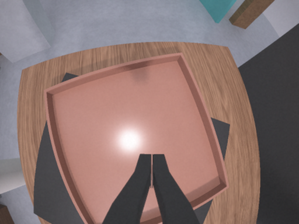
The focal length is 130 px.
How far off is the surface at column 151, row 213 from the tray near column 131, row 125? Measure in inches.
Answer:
Estimated: 6.4 in.
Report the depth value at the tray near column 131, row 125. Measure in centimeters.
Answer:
Its depth is about 20.9 cm.
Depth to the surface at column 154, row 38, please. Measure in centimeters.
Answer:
About 107.5 cm from the camera.
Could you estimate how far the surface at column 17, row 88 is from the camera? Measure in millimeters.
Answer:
Somewhere near 767 mm.
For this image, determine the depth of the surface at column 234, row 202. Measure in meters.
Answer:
Roughly 0.211 m.
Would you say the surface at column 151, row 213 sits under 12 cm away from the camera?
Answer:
no
